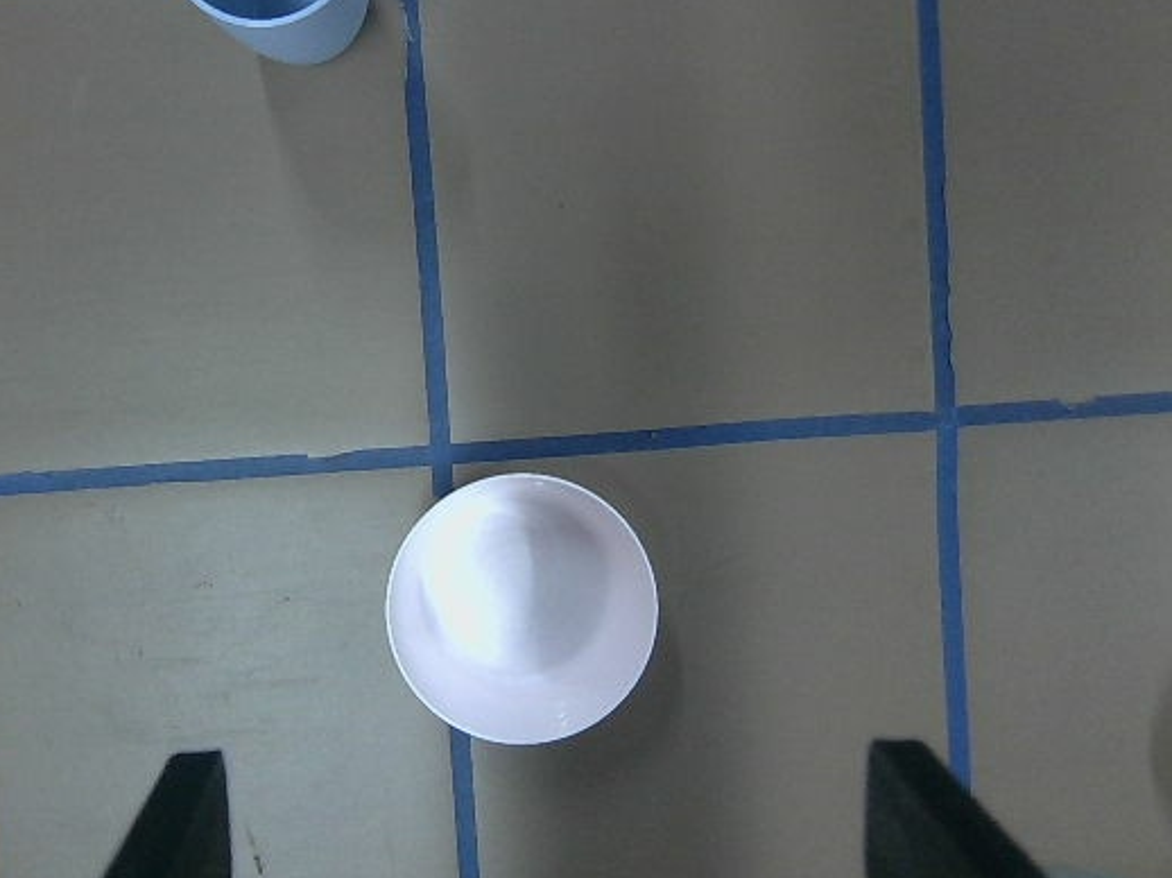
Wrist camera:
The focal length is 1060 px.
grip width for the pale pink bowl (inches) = 4.7
